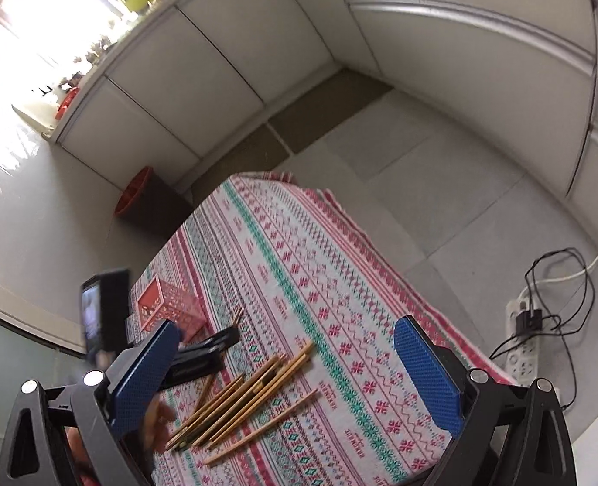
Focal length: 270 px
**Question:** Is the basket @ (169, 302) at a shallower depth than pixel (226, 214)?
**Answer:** yes

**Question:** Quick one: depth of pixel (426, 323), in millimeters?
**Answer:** 275 millimeters

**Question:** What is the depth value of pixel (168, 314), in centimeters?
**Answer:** 37.8 centimeters

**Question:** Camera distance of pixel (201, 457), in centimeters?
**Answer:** 30.7 centimeters

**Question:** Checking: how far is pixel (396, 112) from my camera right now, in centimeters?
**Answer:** 80.6 centimeters

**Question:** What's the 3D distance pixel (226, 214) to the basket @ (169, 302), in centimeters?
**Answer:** 22.5 centimeters

